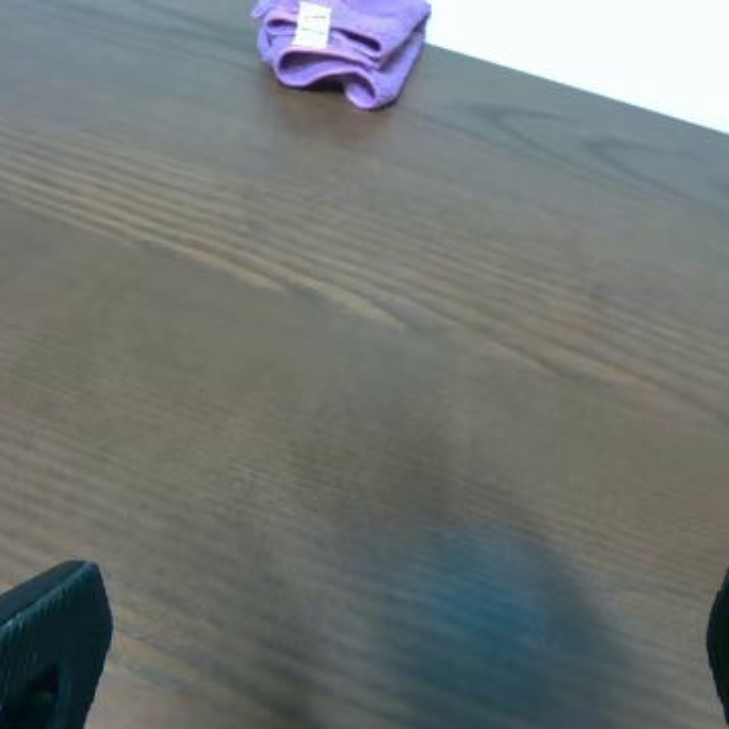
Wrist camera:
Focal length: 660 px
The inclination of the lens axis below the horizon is 47°.
